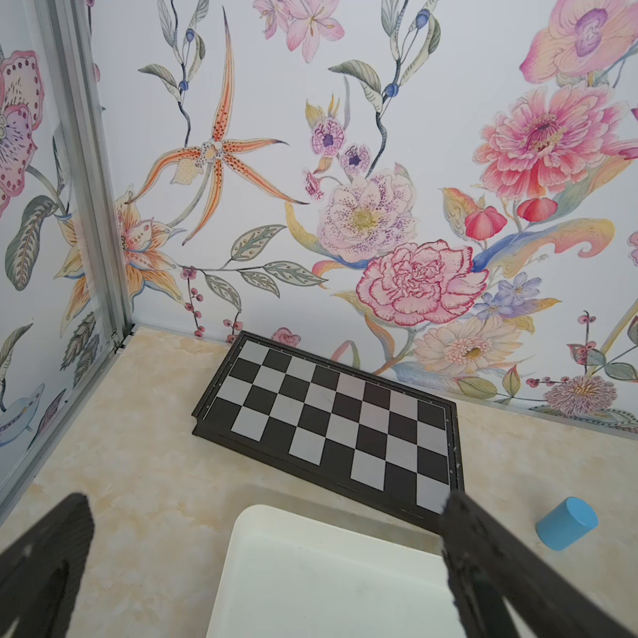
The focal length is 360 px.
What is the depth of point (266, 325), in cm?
56.7
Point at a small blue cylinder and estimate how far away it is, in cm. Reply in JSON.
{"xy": [566, 522], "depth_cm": 37.2}
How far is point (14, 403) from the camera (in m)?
0.425
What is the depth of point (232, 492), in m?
0.400
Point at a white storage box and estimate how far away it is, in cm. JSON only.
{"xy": [325, 580], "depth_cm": 34.4}
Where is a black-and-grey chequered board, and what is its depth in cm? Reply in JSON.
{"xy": [333, 426], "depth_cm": 43.5}
